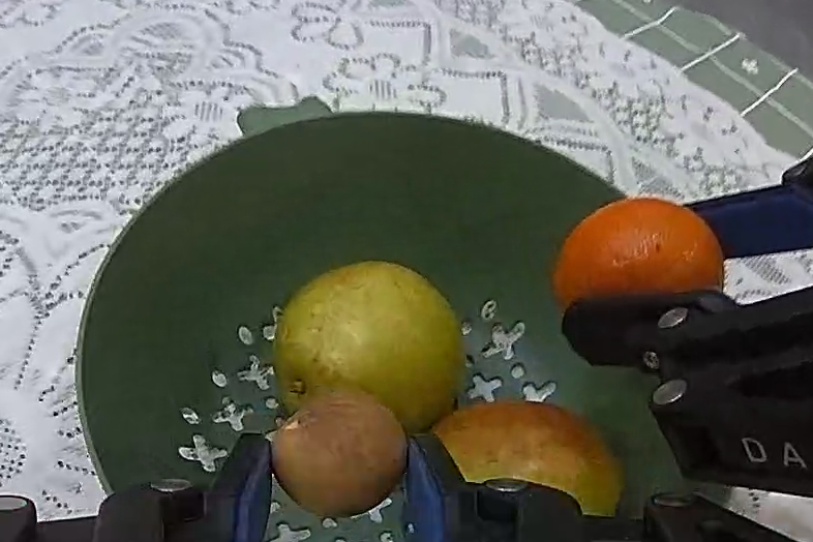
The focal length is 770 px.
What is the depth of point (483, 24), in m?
0.470
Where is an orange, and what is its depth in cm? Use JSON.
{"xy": [639, 245], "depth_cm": 18.8}
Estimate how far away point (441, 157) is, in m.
0.282
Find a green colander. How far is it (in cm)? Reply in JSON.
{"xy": [467, 203], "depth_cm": 28.8}
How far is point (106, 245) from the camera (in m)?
0.333
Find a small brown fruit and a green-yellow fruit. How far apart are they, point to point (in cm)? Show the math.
Small brown fruit: pixel (340, 455), depth ≈ 14.3 cm
Green-yellow fruit: pixel (374, 329), depth ≈ 24.0 cm
Difference across the image ≈ 1.9 cm
Depth difference = 24.0 - 14.3 = 9.7 cm
Total distance = sqrt(difference across the image^2 + depth difference^2) = sqrt(1.9^2 + 9.7^2) = 9.9 cm
